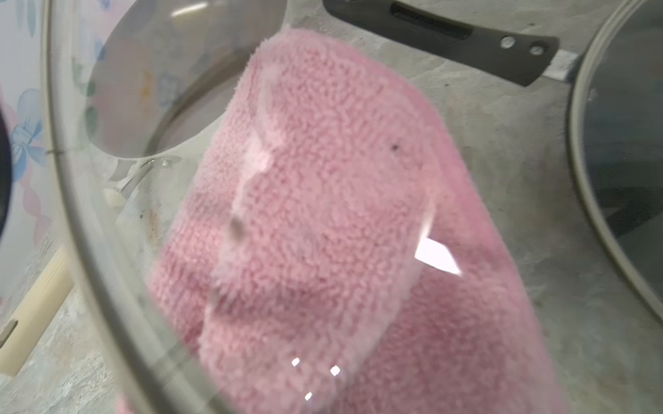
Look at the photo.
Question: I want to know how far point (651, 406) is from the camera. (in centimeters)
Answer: I'd estimate 26.1 centimeters.

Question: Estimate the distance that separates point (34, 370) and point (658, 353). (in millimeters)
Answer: roughly 605 millimeters

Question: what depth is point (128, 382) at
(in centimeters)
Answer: I'd estimate 7.5 centimeters.

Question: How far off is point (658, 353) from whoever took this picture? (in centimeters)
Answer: That's 26.9 centimeters.

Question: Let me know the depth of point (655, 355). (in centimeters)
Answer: Its depth is about 26.9 centimeters.

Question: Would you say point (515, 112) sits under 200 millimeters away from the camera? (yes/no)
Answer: no

